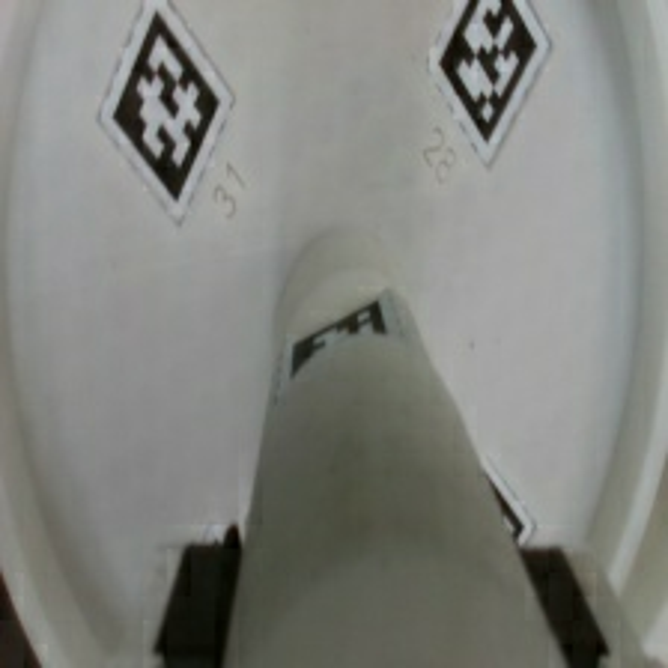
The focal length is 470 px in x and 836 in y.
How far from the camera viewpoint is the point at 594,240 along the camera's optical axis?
0.145 metres

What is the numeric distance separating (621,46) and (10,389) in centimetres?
17.8

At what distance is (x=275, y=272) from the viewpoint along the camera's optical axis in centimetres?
13.6

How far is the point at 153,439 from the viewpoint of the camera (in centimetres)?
14.1

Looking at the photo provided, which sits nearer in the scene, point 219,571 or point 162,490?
point 219,571

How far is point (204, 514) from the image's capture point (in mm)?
147

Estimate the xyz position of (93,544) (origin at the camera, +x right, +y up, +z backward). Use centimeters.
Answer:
(-7.5, -3.7, -14.4)

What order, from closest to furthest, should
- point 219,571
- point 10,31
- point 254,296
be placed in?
point 219,571 → point 10,31 → point 254,296

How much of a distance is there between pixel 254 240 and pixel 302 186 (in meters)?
0.016

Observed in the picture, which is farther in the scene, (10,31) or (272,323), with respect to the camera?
(272,323)

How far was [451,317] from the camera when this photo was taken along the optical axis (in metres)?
0.145

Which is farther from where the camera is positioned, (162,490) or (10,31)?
(162,490)

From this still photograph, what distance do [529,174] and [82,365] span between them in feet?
0.436

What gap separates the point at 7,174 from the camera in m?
0.120

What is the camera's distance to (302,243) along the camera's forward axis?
0.445ft

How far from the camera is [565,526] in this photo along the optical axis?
0.535 ft

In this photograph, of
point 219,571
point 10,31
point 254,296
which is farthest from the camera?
point 254,296

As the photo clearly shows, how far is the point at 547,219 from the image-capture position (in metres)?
0.142

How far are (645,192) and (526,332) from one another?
0.041 metres

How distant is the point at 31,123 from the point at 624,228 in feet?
0.551

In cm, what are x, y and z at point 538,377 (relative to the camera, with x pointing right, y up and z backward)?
(6.4, -0.9, -15.2)

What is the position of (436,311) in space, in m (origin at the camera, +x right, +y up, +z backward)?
(0.030, 0.003, -0.144)

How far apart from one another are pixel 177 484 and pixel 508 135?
115 mm
